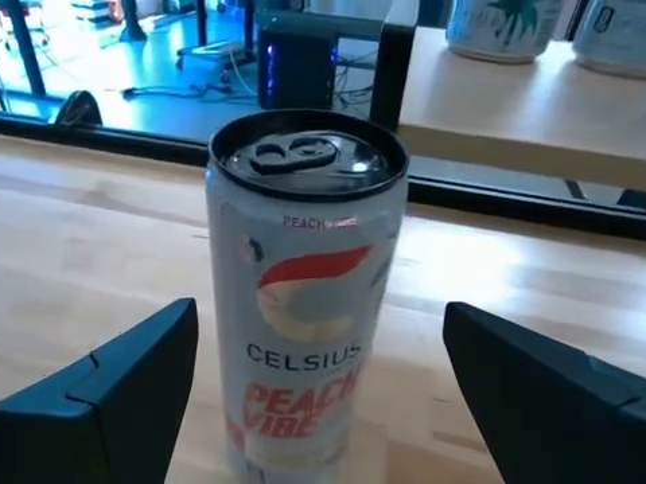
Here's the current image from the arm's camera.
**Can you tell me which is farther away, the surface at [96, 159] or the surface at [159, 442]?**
surface at [96, 159]

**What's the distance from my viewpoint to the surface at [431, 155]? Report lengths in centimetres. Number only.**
16.9

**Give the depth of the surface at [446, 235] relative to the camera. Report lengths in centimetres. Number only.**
37.1

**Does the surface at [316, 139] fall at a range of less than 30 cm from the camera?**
yes

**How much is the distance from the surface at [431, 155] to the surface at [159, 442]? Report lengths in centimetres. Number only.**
13.5

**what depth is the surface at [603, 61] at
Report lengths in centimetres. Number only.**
24.5

